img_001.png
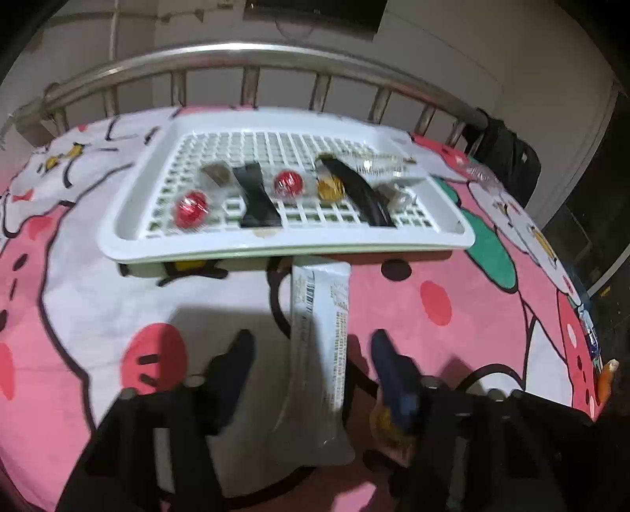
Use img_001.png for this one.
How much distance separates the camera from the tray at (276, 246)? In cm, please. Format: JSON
{"estimate_cm": 13.3}

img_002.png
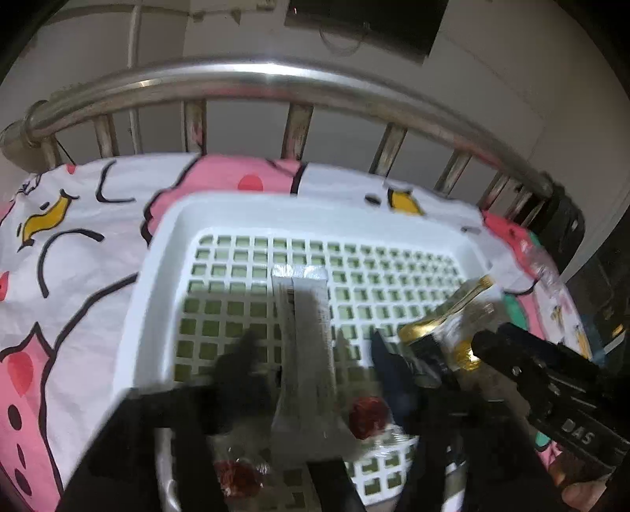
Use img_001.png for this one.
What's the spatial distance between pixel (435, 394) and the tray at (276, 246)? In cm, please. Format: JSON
{"estimate_cm": 10.7}

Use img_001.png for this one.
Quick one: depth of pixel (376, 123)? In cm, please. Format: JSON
{"estimate_cm": 43.5}

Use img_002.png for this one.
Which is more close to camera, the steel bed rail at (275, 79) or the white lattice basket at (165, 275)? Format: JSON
{"estimate": "white lattice basket"}

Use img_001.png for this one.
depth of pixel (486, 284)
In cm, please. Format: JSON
{"estimate_cm": 21.2}

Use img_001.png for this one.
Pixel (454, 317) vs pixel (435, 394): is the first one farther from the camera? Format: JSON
{"estimate": true}

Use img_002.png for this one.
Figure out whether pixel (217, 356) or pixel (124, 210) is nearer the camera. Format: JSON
{"estimate": "pixel (217, 356)"}

